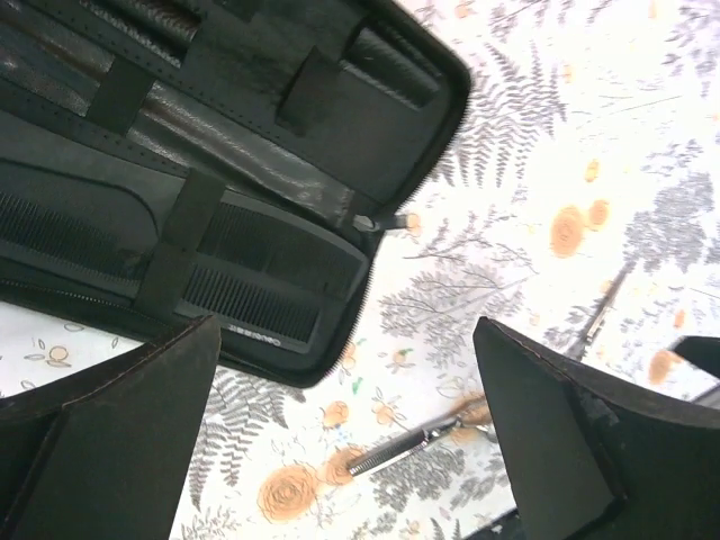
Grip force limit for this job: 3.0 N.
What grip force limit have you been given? 3.0 N
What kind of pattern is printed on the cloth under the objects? It has a botanical print of grey ferns and sprigs with orange flowers on a white background.
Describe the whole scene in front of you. An open black zippered case lies at the upper left, with dark combs held in place by a strap. Scissors, one pair with a toothed blade, lie to the right on a white cloth printed with plants and flowers. Your two dark gripper fingers reach in from the bottom of the view.
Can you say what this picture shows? It shows an open black case holding combs on a floral-patterned cloth, with scissors lying nearby and two dark gripper fingers in the foreground.
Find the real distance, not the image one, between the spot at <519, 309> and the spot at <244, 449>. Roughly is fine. 9in.
